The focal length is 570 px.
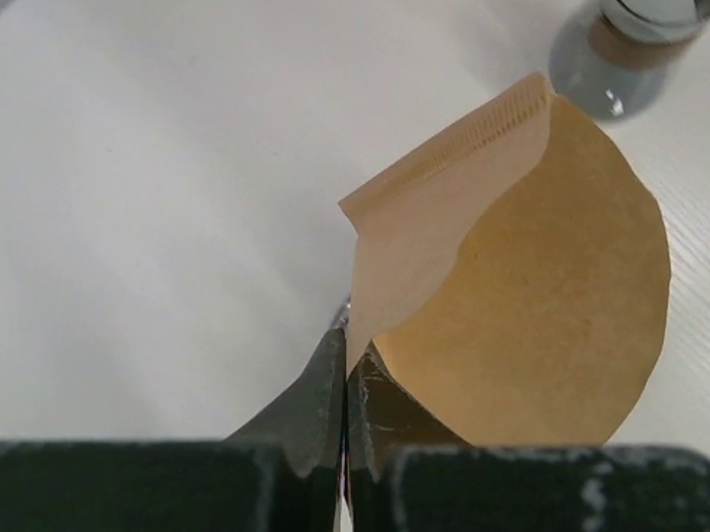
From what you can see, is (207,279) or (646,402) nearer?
(646,402)

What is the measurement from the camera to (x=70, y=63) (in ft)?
1.645

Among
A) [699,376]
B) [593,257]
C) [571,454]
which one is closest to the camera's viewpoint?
[571,454]

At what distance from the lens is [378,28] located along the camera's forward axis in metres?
0.452

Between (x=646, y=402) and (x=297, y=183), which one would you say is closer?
(x=646, y=402)

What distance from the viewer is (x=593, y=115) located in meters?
0.417

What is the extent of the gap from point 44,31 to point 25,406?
34.0cm

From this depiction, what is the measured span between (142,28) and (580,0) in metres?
0.367

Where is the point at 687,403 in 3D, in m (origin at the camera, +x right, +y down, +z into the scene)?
(0.233, 0.096, 0.390)

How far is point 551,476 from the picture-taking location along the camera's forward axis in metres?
0.032

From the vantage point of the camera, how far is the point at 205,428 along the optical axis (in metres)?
0.447

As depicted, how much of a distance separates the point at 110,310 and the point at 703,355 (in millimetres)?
459

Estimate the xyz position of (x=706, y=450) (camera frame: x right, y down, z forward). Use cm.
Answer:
(24.3, 12.7, 38.5)

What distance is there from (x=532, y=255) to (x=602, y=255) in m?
0.018

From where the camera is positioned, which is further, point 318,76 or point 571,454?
point 318,76

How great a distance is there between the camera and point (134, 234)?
1.552 ft

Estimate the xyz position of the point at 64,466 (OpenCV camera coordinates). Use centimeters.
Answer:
(-1.7, 1.1, 3.2)

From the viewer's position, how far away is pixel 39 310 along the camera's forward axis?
1.581 ft

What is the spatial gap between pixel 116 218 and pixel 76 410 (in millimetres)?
167

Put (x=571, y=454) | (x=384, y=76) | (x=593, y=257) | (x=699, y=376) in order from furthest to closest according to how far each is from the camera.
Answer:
(x=384, y=76) > (x=699, y=376) > (x=593, y=257) > (x=571, y=454)

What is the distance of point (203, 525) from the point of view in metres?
0.030

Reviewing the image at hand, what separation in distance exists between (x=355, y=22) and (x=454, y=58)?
0.087 metres

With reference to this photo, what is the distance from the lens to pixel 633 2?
30.8 centimetres
